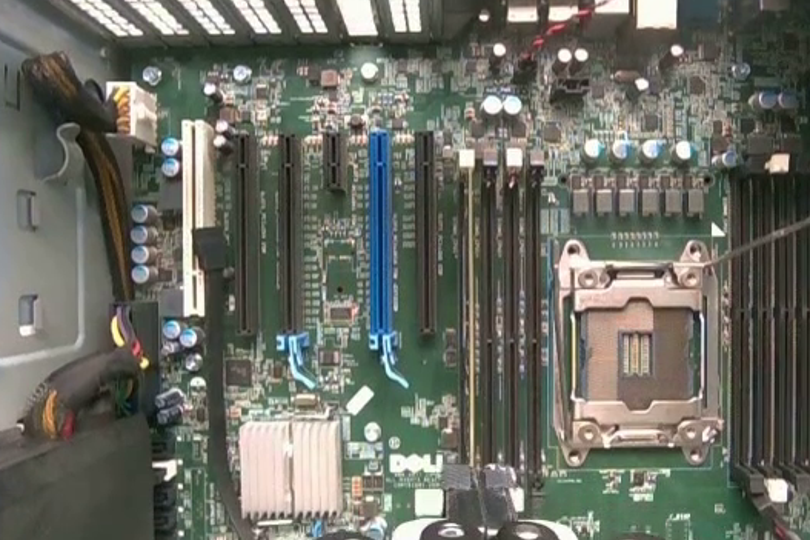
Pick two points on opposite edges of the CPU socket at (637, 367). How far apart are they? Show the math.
Physical span ≈ 8.4 cm
Endpoints: (636, 263), (638, 447)
Span in pixels = sqrt((638 - 636)^2 + (447 - 263)^2) = 184 px
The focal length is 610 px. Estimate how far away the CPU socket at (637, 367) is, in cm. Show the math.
Depth = focal length * physical span / span in pixels = 610 * 8.4 / 184 = 27.8 cm
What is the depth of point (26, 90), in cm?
21.9
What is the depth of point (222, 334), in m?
0.273
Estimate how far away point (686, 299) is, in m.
0.272
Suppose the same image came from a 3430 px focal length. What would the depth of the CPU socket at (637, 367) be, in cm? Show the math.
Depth = focal length * physical span / span in pixels = 3430 * 8.4 / 184 = 156.6 cm
